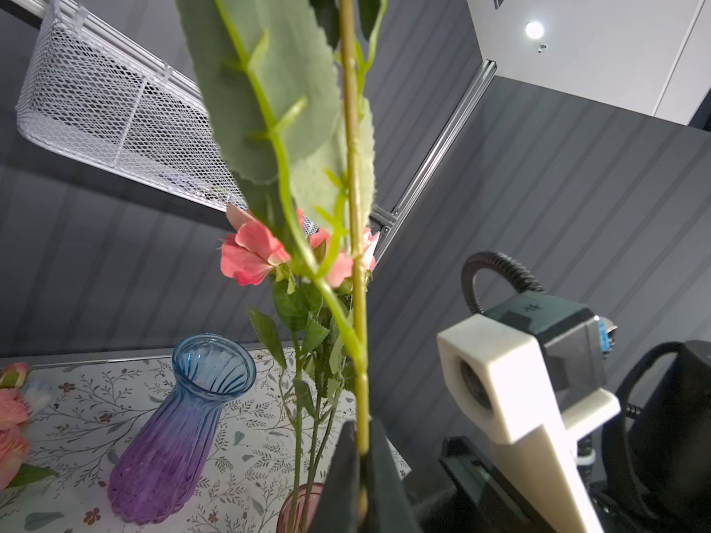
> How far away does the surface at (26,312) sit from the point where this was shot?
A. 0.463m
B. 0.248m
A.
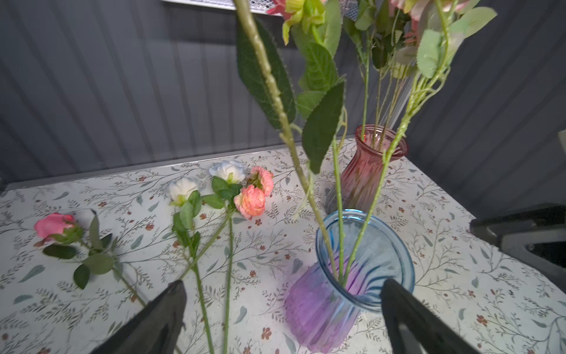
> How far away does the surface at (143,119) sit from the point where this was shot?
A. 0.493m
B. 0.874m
A.
